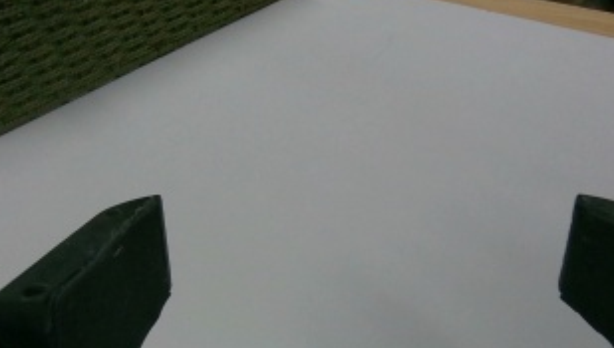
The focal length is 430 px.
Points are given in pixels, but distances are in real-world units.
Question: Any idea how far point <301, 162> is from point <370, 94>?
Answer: I get 9.2 centimeters.

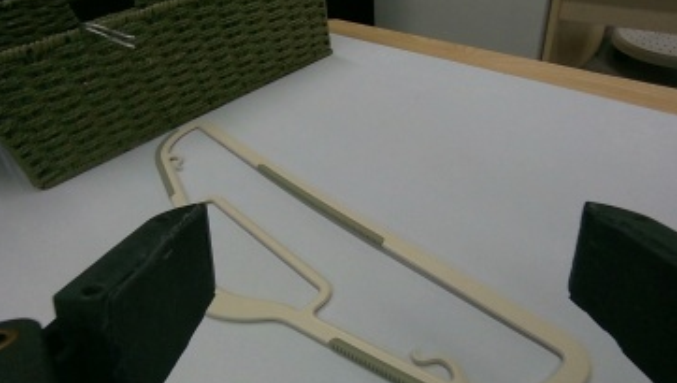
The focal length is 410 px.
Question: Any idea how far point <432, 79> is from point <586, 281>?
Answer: I get 40.2 centimeters.

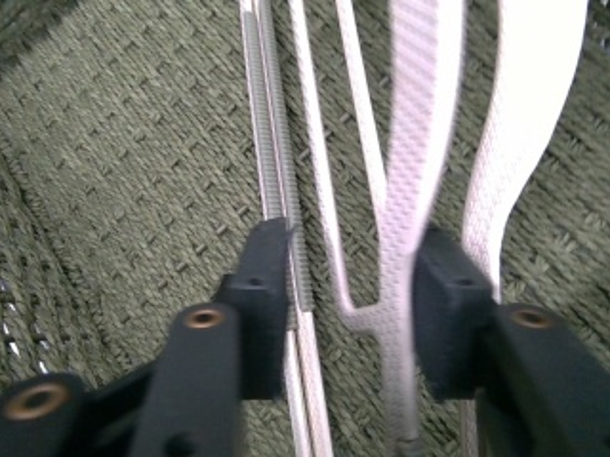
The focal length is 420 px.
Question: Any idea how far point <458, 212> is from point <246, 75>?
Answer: I get 12.2 centimeters.

